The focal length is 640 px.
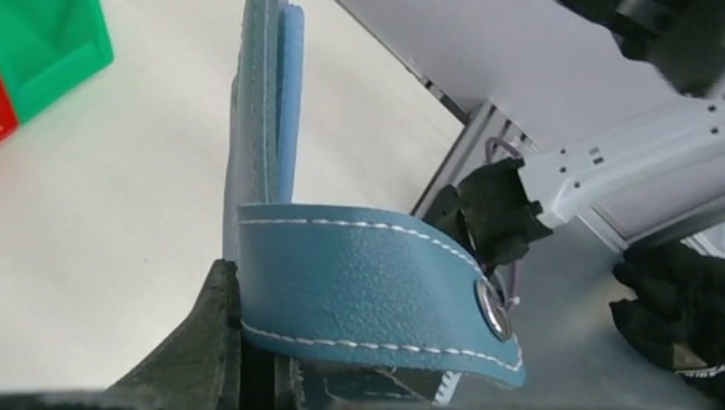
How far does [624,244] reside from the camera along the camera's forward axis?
0.961 metres

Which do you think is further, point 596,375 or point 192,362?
point 596,375

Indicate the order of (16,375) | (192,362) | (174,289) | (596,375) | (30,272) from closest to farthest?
(192,362)
(16,375)
(30,272)
(174,289)
(596,375)

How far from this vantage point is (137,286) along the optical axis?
1.656 feet

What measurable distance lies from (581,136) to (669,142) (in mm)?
380

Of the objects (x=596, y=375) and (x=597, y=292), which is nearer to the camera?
(x=596, y=375)

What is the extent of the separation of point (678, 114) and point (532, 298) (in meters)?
0.310

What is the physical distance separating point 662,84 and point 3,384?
794 mm

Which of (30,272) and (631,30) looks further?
(30,272)

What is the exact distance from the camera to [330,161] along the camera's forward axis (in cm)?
70.4

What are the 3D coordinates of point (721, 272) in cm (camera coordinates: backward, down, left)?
(-92.0, 8.8, -46.8)

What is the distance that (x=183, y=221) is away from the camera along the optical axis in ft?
1.828

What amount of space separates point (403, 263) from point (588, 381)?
760 mm

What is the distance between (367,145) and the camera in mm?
752

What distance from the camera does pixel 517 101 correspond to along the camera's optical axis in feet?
3.053

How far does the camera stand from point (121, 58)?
59.7 centimetres

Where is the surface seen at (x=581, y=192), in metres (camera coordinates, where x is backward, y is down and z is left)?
(-0.581, -0.011, -0.185)

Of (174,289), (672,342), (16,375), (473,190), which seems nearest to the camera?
(16,375)

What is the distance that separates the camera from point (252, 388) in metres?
0.076

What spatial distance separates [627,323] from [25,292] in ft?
2.334

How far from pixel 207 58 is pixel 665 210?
647mm

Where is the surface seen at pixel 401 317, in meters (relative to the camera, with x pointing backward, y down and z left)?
(-0.090, 0.015, -0.005)

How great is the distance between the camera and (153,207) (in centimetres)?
54.6
